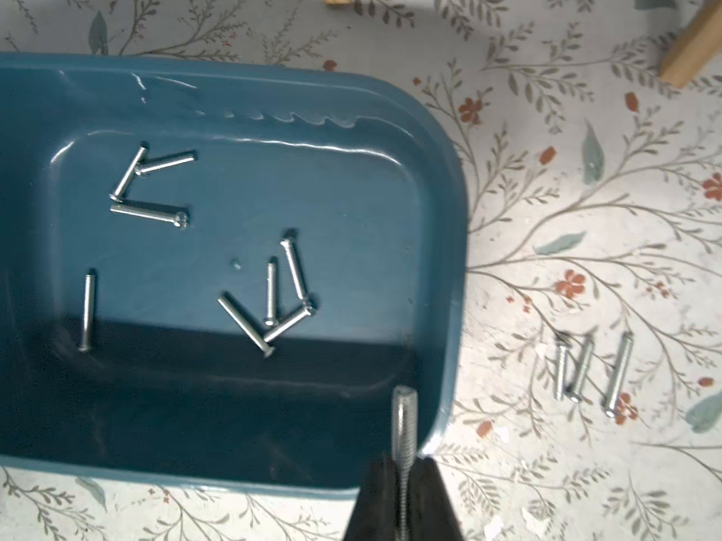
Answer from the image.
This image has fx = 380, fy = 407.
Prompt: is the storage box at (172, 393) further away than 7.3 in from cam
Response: Yes

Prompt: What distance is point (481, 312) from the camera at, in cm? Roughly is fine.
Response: 22 cm

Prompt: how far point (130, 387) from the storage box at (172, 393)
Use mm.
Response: 25 mm

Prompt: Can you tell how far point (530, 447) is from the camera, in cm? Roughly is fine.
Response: 22 cm

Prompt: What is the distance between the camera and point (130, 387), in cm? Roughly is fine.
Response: 25 cm

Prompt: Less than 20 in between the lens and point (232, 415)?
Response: Yes

